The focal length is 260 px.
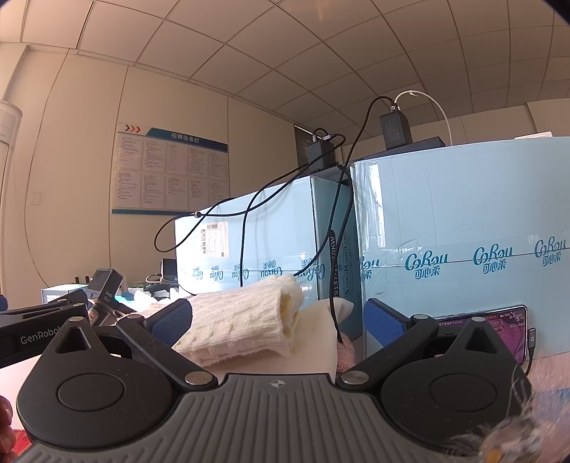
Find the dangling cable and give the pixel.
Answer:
(331, 291)

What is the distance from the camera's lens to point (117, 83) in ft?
5.708

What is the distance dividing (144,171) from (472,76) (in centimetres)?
362.4

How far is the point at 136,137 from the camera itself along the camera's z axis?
191.5 centimetres

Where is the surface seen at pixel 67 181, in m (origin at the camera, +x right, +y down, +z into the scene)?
(-1.519, -0.408, 1.463)

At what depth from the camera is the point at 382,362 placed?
0.063m

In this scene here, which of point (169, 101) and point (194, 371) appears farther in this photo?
point (169, 101)

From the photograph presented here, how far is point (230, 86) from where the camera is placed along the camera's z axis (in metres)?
2.510

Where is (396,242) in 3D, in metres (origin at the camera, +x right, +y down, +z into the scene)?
(0.146, 0.006, 0.301)

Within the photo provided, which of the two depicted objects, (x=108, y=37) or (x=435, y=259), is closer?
(x=435, y=259)

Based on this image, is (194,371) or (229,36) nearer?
(194,371)

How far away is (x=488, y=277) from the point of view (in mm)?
234

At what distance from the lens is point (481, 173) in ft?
0.788

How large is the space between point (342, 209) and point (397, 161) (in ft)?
0.449

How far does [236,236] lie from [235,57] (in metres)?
2.275

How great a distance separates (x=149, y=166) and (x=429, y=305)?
2.226m

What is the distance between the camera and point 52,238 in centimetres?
135.3

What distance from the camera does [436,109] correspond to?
2923 millimetres
